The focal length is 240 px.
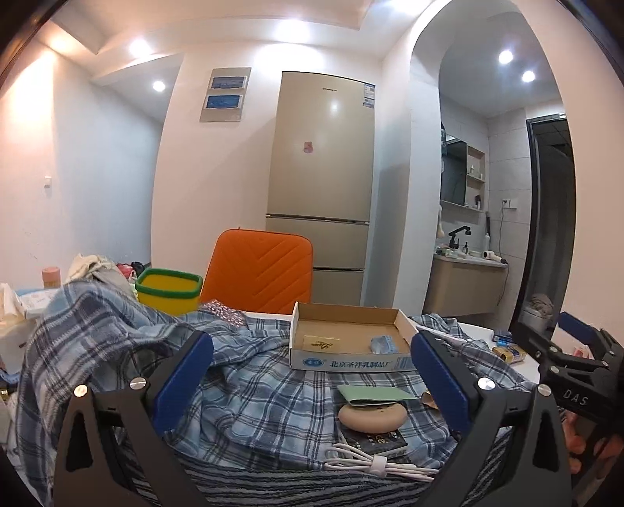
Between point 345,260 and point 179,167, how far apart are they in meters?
1.36

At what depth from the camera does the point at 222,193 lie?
1559mm

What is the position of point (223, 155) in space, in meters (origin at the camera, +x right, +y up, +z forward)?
(-0.633, 0.765, 1.503)

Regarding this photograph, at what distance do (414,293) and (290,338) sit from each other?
1246 millimetres

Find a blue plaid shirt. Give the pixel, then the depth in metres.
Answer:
[254,390], 0.291 metres

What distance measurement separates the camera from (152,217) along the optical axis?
1508 millimetres

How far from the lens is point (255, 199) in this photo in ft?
5.25

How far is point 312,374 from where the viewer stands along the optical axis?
0.34 m

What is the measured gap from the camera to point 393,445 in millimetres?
186

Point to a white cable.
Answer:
[374,461]

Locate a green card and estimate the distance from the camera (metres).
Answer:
(371,394), 0.272 metres

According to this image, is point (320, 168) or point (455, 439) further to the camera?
point (320, 168)

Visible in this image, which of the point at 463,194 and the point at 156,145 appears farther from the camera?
the point at 156,145

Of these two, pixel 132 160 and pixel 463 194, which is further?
pixel 132 160

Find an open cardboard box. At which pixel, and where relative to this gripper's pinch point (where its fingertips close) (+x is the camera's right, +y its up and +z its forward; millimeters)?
(351, 339), offset (79, -119, 332)

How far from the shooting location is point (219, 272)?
77.0 centimetres

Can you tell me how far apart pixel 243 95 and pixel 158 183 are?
36.20 inches

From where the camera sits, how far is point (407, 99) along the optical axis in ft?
3.92

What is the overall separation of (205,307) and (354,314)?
1.058 feet

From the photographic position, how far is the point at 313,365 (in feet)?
1.16

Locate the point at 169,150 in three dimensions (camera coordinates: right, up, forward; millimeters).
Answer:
(-1075, 847, 1426)
